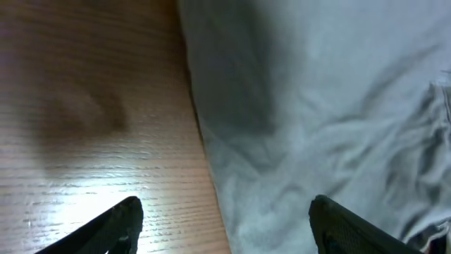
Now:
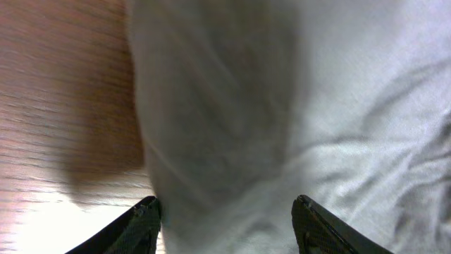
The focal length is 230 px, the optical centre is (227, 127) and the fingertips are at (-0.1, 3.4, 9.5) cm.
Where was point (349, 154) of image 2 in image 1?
[352, 130]
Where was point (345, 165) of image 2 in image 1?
[349, 138]
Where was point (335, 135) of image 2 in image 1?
[340, 116]
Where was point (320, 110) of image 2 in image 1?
[329, 97]
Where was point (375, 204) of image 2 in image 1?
[372, 165]
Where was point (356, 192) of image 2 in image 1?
[358, 157]
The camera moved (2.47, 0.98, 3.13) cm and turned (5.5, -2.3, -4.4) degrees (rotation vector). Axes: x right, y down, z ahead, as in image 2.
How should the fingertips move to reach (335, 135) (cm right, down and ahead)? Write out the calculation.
Match in image 1: (340, 116)
Lens distortion: small, but the shift is too small to rely on once the turn is undone
Depth by eye ~ 14.5 cm
Right of the camera = (x - centre x) * depth / focal length = (335 - 227) * 14.5 / 230 = 6.8 cm
Down from the camera = (y - centre y) * depth / focal length = (135 - 127) * 14.5 / 230 = 0.5 cm
From the fingertips = (right, down, depth) - fingertips = (6.8, 0.5, 14.5) - (-0.1, 3.4, 9.5) = (6.9, -2.9, 5.0) cm
Between the fingers? no
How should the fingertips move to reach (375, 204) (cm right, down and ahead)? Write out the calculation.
Match in image 1: (372, 165)
Lens distortion: small
With the camera's turn undone = (372, 165) rotated by (-5.5, 2.3, 4.4) degrees = (384, 202)
Parallax in x = 384 - 375 = 9 px, too small to triangulate
Depth by eye ~ 17.0 cm
Right of the camera ~ 11.2 cm
Down from the camera ~ 5.8 cm
From the fingertips = (right, down, depth) - fingertips = (11.2, 5.8, 17.0) - (-0.1, 3.4, 9.5) = (11.3, 2.4, 7.5) cm
Between the fingers? no
